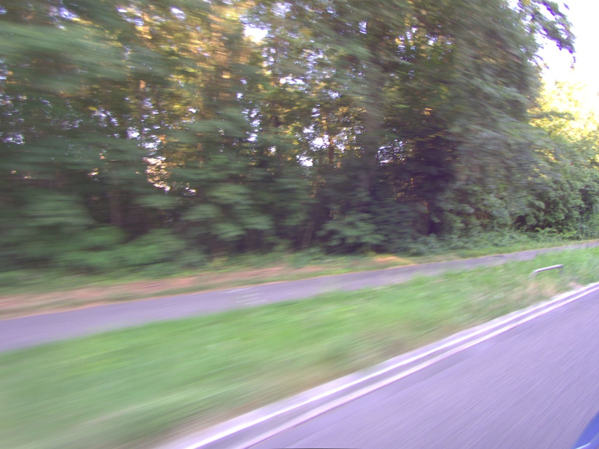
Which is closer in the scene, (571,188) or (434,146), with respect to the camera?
(434,146)

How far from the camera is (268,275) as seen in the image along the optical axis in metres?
8.97

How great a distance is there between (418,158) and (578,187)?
51.8ft

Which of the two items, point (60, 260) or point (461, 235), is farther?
point (461, 235)

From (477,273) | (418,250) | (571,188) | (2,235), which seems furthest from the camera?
(571,188)

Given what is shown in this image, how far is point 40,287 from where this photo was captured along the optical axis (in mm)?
7134

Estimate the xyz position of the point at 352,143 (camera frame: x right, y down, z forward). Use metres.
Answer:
(1.65, -2.44, 11.46)

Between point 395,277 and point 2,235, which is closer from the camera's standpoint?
point 2,235

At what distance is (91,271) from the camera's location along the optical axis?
27.9 feet

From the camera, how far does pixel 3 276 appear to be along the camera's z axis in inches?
279

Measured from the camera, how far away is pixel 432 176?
1458cm

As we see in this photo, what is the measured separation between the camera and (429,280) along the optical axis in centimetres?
782

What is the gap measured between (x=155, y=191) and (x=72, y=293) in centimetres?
345

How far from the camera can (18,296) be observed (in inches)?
261

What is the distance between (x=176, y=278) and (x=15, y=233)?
3006 millimetres

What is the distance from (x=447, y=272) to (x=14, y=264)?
376 inches

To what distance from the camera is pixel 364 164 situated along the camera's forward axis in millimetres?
12522

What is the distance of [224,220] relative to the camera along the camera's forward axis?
9.60m

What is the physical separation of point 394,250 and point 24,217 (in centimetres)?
1091

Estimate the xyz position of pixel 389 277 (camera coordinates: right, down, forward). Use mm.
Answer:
(2281, 1276, 9320)

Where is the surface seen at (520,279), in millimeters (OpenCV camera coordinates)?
(4667, 1113, 7624)

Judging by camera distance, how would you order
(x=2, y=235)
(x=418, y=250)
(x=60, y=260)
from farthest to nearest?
(x=418, y=250), (x=60, y=260), (x=2, y=235)

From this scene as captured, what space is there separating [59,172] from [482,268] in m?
10.6
